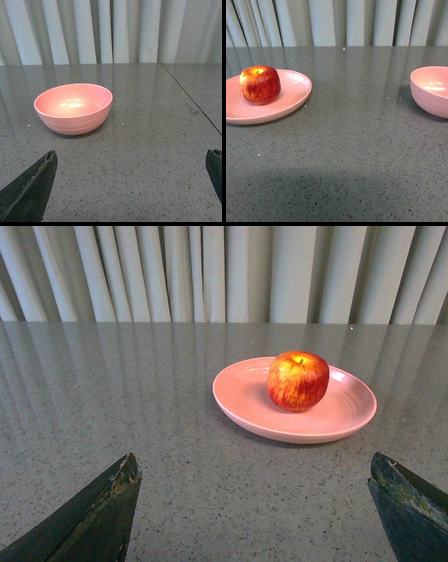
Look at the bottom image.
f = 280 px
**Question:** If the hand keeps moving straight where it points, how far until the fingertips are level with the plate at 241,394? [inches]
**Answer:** The approach depth from the fingertips to the plate at 241,394 is about 9.6in.

